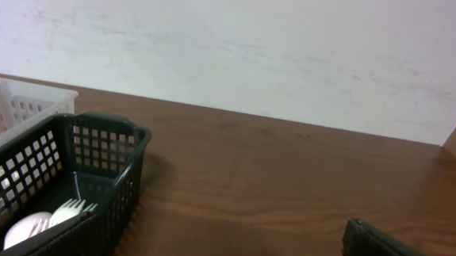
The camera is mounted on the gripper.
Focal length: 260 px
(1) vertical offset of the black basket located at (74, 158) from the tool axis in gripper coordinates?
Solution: down: 3.6 in
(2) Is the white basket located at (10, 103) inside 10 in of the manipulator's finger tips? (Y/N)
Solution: N
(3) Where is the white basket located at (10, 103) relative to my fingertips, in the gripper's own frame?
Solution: left: 12.0 in, down: 1.3 in, forward: 11.2 in
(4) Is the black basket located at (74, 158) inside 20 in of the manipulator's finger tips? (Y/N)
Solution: Y
